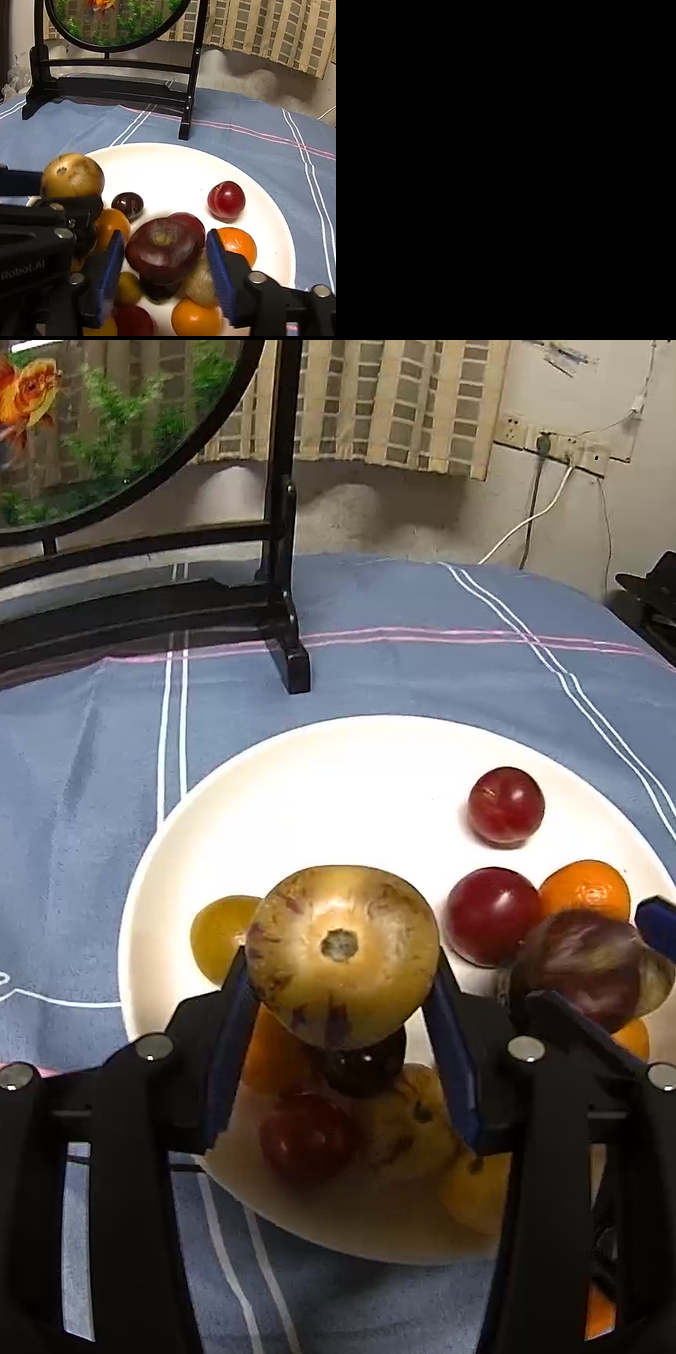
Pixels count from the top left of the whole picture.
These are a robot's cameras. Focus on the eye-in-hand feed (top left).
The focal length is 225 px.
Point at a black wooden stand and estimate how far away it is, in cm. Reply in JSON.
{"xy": [111, 92], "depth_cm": 41.7}
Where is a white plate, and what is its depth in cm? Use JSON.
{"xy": [178, 165], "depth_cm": 27.3}
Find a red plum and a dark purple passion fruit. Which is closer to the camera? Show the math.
Red plum: pixel (225, 200), depth ≈ 21.3 cm
Dark purple passion fruit: pixel (165, 248), depth ≈ 10.4 cm
Compare the depths: 10.4 < 21.3
Answer: dark purple passion fruit
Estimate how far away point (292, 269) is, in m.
0.16
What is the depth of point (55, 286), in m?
0.06
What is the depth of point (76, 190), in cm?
12.9
